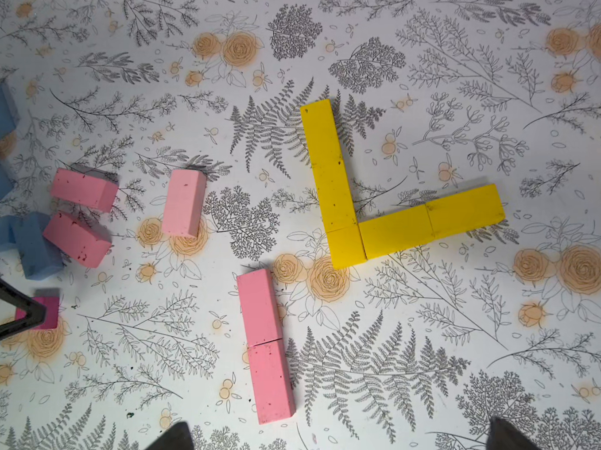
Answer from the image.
Q: Suppose you tipped the photo onto its side so its top edge faced right. Which of the matte pink brick @ column 269, row 363 or the pink block @ column 186, row 189 would sit nearer the right edge?
Options: the pink block | the matte pink brick
A: the pink block
Q: A hand reaching in from which edge of the photo is more likely to knock the pink block @ column 186, row 189, left or right?
Options: left | right
A: left
Q: Sorting by position in the frame with the highest in the image listed first, which of the matte pink brick @ column 269, row 363 or the pink block @ column 186, row 189 comes first?
Options: the matte pink brick | the pink block
A: the pink block
